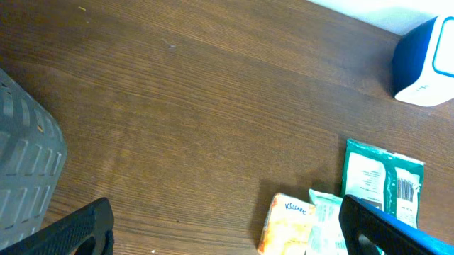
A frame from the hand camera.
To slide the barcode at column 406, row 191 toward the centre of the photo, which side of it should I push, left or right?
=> right
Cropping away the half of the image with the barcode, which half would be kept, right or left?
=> left
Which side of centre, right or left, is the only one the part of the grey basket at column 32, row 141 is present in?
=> left
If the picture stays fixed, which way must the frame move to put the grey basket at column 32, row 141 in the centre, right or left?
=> left
